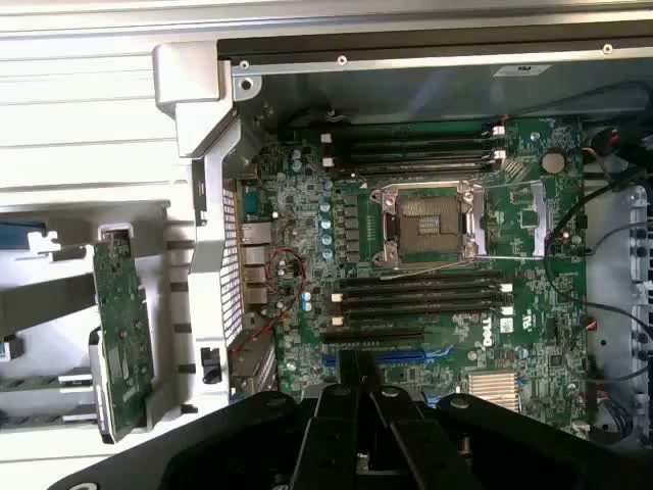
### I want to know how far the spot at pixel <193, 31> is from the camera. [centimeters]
36.8 cm.

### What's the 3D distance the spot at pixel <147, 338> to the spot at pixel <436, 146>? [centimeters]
30.9 cm.

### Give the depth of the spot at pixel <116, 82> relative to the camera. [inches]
14.7 in.

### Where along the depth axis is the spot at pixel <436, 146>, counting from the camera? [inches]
13.9 in.

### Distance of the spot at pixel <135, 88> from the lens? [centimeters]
37.3 cm.

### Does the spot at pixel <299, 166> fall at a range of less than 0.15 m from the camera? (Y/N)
N.

